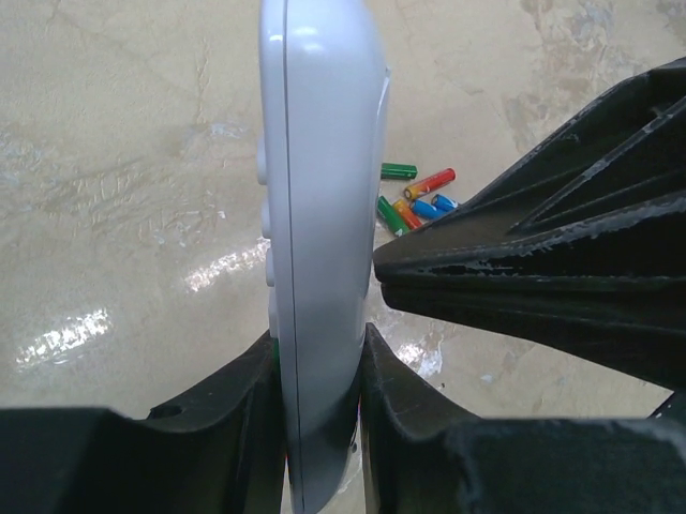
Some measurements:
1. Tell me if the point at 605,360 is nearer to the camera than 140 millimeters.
Yes
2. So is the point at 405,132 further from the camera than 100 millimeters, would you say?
Yes
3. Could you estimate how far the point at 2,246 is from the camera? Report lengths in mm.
223 millimeters
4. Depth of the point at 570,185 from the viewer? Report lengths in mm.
86 millimeters
